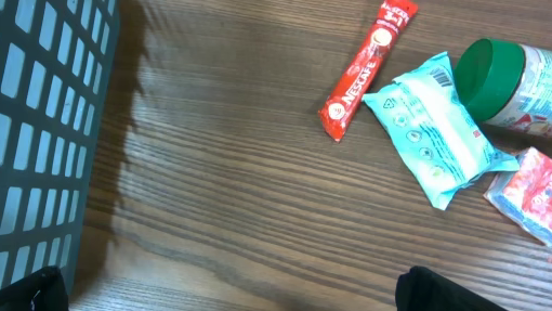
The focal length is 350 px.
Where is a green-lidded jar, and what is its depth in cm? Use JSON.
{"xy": [518, 80], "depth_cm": 26.5}
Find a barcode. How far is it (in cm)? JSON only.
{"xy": [438, 74], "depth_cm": 30.1}
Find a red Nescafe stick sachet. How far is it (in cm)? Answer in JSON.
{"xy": [398, 9], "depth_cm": 33.4}
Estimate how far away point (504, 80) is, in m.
0.267
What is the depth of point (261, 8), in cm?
35.3
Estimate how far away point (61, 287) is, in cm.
9.5
